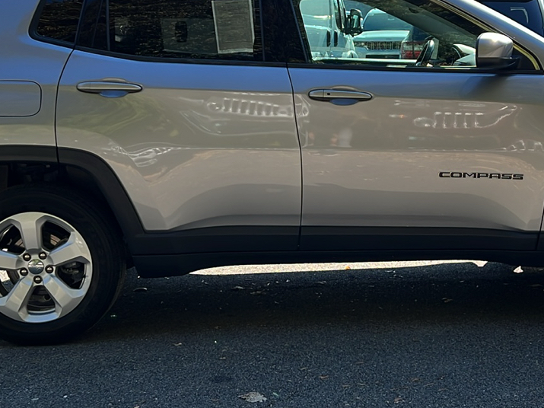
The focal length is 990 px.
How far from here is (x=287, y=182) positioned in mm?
4747

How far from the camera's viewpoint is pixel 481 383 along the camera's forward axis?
166 inches

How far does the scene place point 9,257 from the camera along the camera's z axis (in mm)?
4891

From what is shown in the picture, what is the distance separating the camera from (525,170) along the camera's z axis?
15.4 feet

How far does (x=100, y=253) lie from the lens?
16.0 ft

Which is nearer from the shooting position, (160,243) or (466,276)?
(160,243)

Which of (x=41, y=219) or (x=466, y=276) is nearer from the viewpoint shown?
(x=41, y=219)

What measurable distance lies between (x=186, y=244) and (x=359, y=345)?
3.17 ft

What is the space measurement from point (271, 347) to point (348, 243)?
624 millimetres

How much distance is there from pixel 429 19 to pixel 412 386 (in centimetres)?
177

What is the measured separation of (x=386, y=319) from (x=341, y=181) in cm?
89

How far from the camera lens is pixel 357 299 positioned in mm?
5635

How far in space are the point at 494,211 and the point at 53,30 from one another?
7.58 ft

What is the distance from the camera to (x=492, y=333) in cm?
490

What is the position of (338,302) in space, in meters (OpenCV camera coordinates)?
(0.38, 0.55, 5.59)

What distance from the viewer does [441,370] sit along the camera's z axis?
4409mm

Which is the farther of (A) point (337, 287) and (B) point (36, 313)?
(A) point (337, 287)

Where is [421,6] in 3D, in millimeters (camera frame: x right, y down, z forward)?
(725, -962, 4787)

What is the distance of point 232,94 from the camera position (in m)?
4.71

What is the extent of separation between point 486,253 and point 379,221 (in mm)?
561

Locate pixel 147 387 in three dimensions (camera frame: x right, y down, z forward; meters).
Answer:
(-0.53, 0.79, 4.37)
